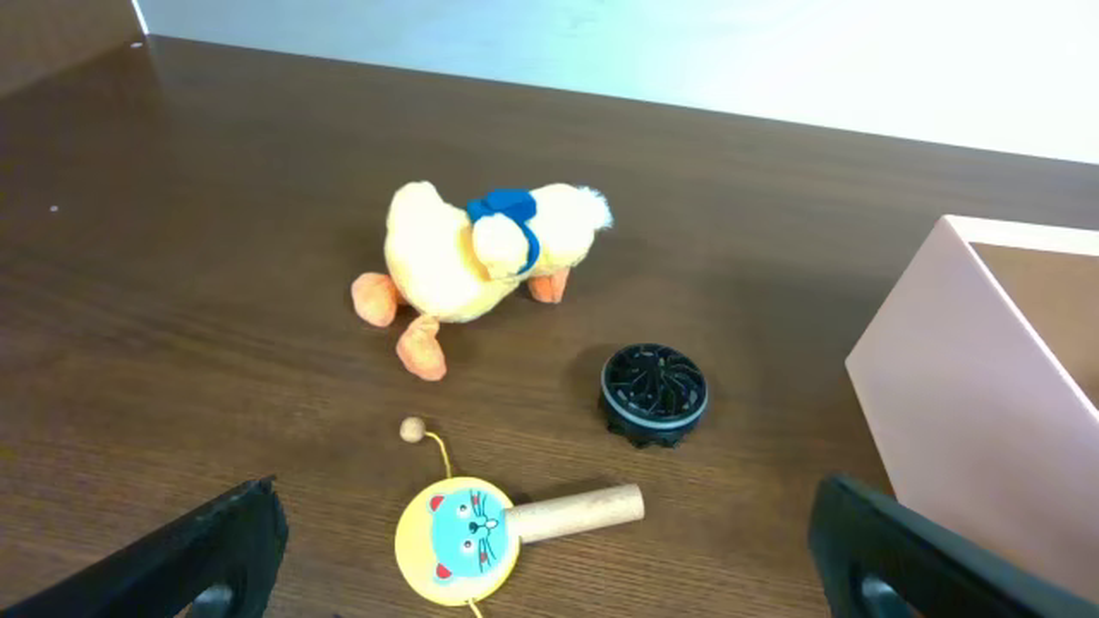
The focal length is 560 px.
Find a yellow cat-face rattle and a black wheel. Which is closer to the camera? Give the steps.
Yellow cat-face rattle: at (459, 533), depth ≈ 22.0 cm
Black wheel: at (655, 390), depth ≈ 26.9 cm
Comparison: 22.0 < 26.9
Answer: yellow cat-face rattle
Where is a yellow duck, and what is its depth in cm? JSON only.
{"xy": [473, 260], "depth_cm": 28.1}
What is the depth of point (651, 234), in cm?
40.5
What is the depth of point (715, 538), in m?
0.24
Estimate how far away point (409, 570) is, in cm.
21.2
